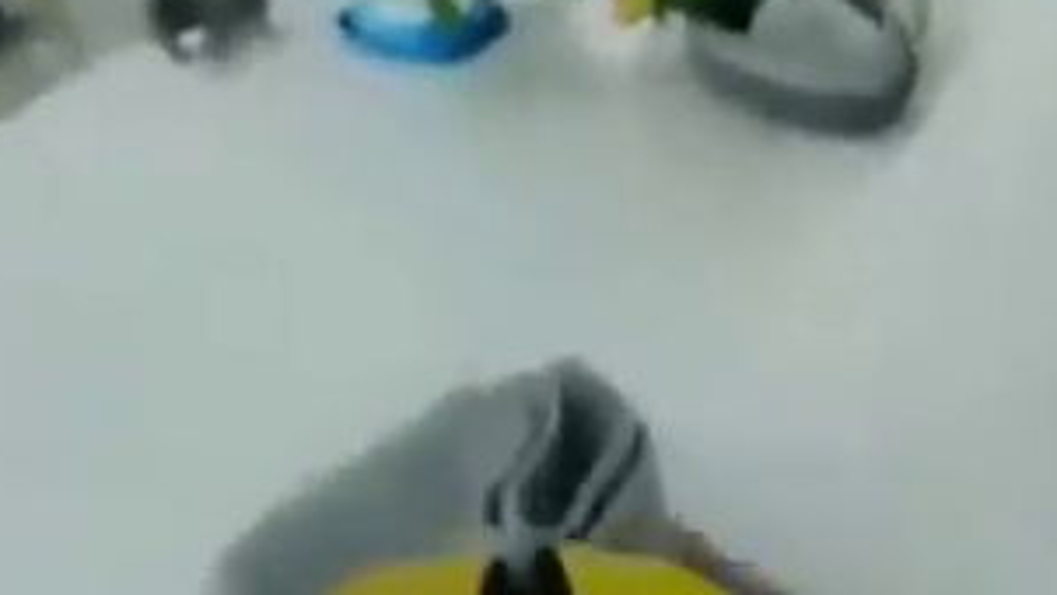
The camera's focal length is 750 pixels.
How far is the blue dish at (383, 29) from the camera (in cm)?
75.5
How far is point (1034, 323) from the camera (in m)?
0.333
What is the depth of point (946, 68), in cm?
56.3
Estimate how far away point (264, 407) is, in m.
0.374
